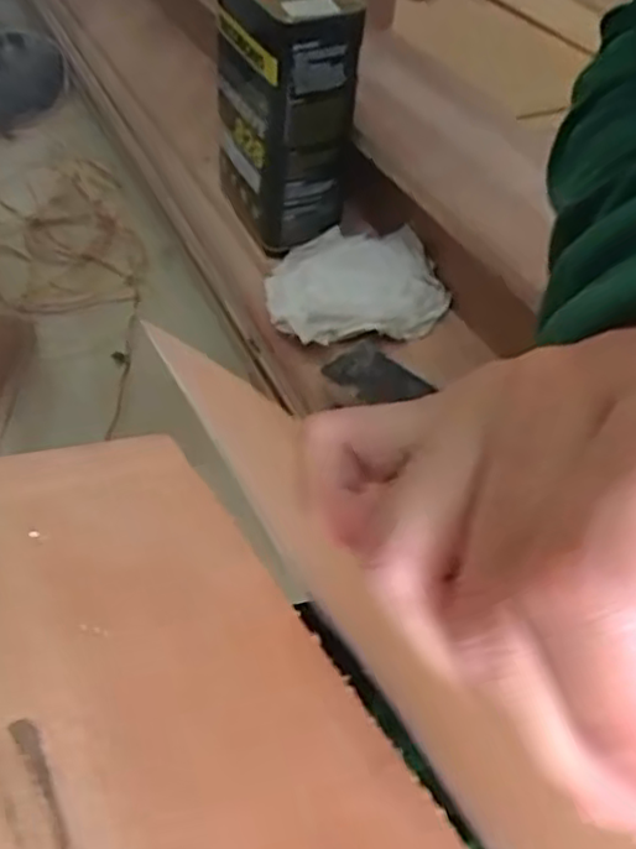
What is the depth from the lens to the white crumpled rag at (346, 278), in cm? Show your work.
Opposite edges: (266, 307), (451, 296)
Actual size across the line of sight: about 18.2 cm
Apparent size = sqrt((451 - 266)^2 + (307 - 296)^2) = 185 px
Focal length: about 810 px
Depth = focal length * actual size / apparent size = 810 * 18.2 / 185 = 79.7 cm
